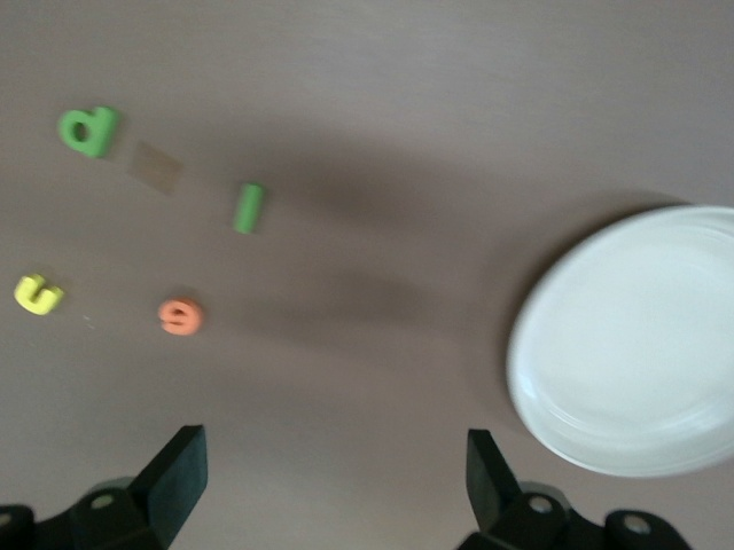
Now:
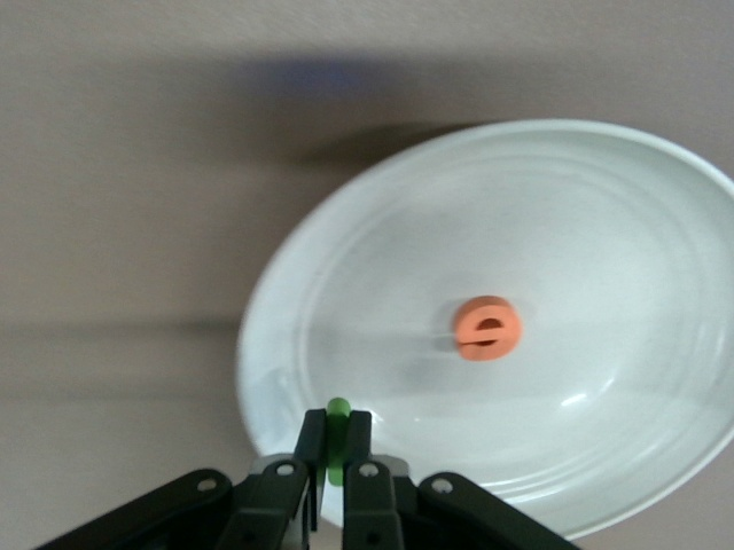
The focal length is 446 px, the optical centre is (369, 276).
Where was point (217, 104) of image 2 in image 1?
[572, 153]
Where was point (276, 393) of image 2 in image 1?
[530, 321]
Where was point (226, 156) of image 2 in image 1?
[562, 180]
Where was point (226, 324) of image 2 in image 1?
[506, 273]
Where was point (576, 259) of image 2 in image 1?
[715, 292]
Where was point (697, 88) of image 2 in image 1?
out of view
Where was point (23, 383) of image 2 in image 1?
[360, 274]
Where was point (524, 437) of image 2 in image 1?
[641, 398]
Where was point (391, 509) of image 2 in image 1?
on the gripper
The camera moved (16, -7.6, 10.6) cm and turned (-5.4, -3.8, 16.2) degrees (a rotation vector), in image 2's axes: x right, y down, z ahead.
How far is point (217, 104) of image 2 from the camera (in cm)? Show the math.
Match in image 1: (572, 153)
Lens distortion: small
Corrected for the turn = (572, 153) rotated by (5.4, 3.8, -16.2) degrees = (565, 42)
Disparity in x = 565 − 217 = 348 px
Pixels from centre = 565 − 369 = 196 px
Depth = (focal length × move right − pixels from centre × move ahead) / disparity = (446 × 16 − 196 × 10.6) / 348 = (7136 − 2077.6) / 348 = 5058.4 / 348 = 14.5 cm
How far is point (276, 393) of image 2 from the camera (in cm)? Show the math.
Match in image 1: (530, 321)
Lens distortion: small
Corrected for the turn = (530, 321) rotated by (5.4, 3.8, -16.2) degrees = (564, 228)
Disparity in x = 564 − 276 = 288 px
Pixels from centre = 564 − 369 = 195 px
Depth = (focal length × move right − pixels from centre × move ahead) / disparity = (446 × 16 − 195 × 10.6) / 288 = (7136 − 2067) / 288 = 5069 / 288 = 17.6 cm
